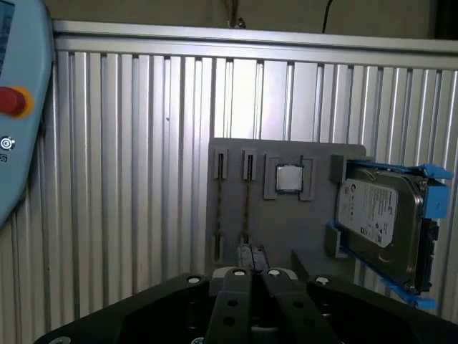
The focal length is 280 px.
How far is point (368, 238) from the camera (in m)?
0.296
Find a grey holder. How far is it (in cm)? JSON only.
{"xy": [286, 229], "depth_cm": 37.5}
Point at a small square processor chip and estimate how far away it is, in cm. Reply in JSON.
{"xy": [289, 178], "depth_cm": 35.7}
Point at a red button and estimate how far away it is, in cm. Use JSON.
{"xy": [13, 101], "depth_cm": 30.7}
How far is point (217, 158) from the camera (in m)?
0.342
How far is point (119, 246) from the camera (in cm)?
38.2
